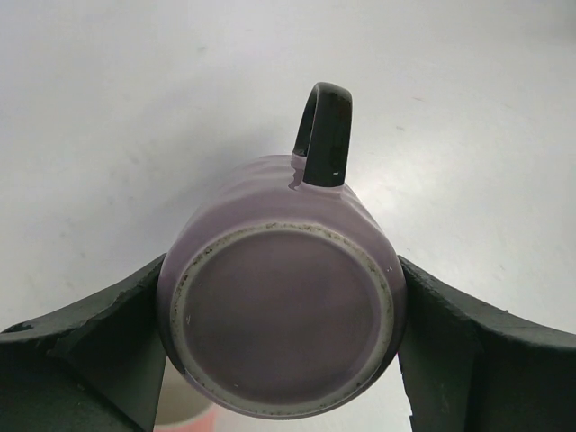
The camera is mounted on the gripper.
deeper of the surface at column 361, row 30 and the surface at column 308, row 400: The surface at column 361, row 30
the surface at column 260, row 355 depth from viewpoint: 4 in
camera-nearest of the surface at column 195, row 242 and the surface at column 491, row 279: The surface at column 195, row 242
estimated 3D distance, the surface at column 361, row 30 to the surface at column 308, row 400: 11 in
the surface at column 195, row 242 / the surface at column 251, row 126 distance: 8 in
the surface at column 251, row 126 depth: 11 in
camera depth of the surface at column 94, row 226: 11 in
